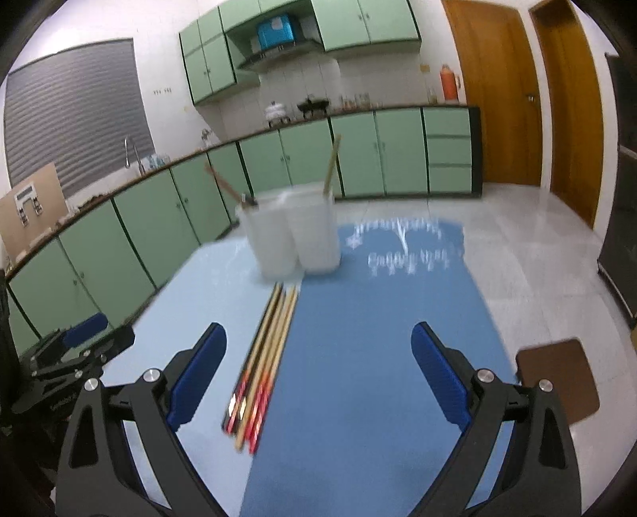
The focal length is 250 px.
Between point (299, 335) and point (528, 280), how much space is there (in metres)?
1.177

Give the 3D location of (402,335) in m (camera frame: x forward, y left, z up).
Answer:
(0.254, -0.093, -0.085)

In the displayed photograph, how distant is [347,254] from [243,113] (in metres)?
2.758

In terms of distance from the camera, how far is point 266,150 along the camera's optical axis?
6.674 ft

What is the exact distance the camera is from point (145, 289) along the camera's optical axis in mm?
1302

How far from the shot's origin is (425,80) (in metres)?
1.637

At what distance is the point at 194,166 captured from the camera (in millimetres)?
1619

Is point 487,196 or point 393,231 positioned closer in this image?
point 393,231

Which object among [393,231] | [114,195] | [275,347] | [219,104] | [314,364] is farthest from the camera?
[219,104]

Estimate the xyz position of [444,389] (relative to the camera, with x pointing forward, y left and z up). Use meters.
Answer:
(0.071, -0.045, -0.047)

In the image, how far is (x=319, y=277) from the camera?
38.0 centimetres

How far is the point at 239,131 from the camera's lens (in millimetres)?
2529

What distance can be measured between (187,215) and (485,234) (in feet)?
6.643

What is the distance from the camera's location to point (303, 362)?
0.827 feet

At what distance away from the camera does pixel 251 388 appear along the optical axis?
0.747 ft

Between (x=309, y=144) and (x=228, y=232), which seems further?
(x=228, y=232)

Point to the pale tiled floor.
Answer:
[530,253]

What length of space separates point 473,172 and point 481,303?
5.890 ft
